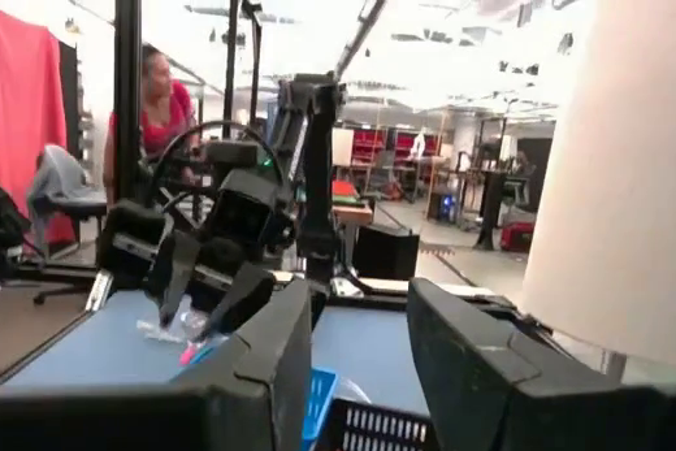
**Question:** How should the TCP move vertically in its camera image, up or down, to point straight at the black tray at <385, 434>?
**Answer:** down

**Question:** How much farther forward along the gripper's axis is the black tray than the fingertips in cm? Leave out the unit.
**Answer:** 21.2

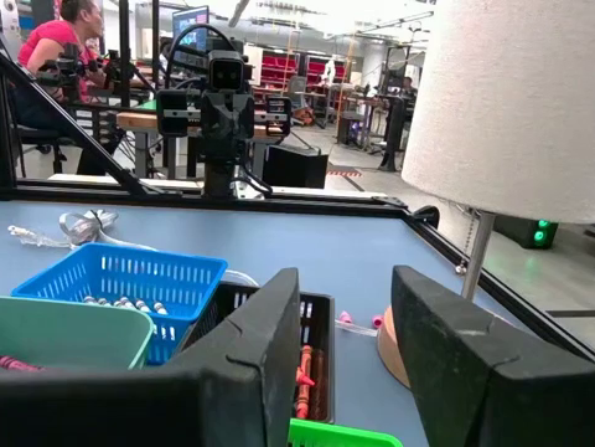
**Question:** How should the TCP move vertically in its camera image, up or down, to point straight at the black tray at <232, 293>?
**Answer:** down

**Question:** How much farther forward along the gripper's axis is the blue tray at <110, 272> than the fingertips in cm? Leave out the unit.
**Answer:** 29.0

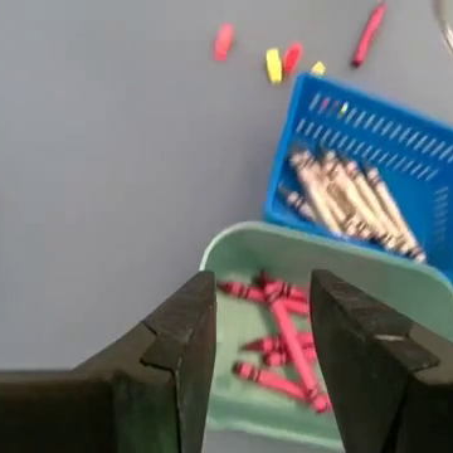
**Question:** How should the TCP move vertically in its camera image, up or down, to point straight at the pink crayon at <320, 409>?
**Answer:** down

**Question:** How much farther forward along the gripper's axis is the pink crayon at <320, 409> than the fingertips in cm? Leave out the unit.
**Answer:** 9.6

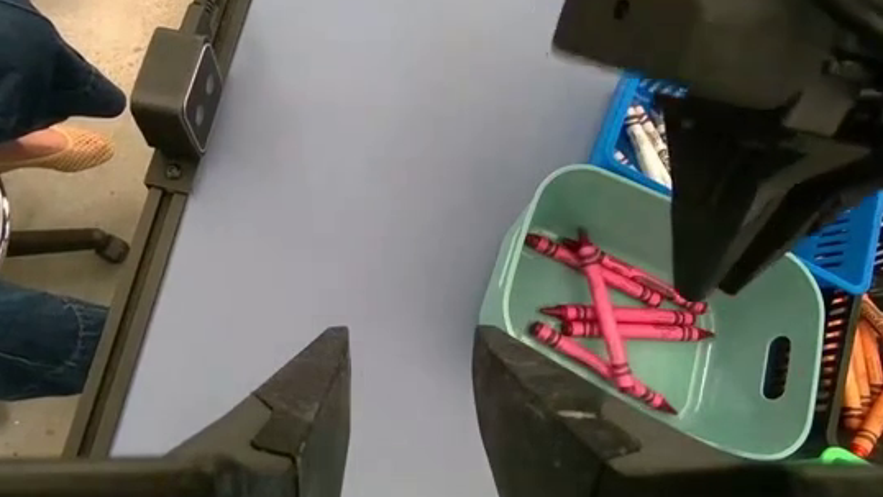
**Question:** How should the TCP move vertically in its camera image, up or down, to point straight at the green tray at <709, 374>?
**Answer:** down

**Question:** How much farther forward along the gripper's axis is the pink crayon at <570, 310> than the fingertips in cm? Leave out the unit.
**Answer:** 16.9

